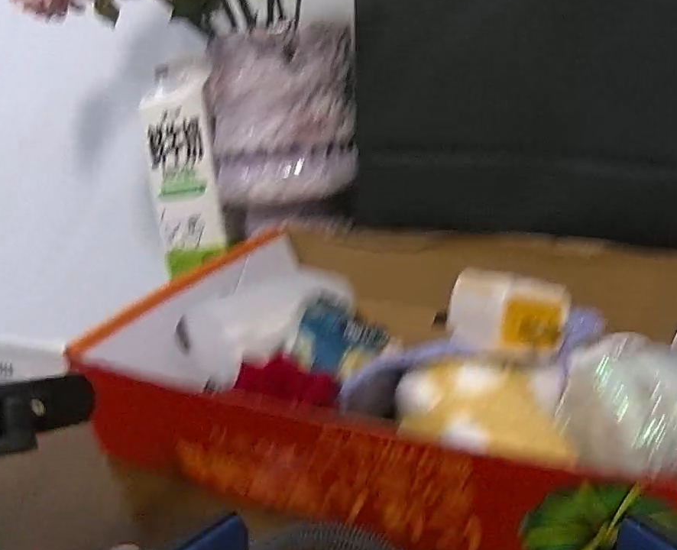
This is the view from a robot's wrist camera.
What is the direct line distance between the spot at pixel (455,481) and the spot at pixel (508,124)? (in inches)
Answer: Around 11.0 inches
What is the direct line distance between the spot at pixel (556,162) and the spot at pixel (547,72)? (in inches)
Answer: Around 2.6 inches
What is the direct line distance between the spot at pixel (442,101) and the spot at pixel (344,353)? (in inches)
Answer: Around 8.3 inches
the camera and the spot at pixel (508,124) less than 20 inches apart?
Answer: Yes
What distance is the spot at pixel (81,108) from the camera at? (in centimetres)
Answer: Around 70.1 centimetres
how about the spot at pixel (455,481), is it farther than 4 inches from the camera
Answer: Yes
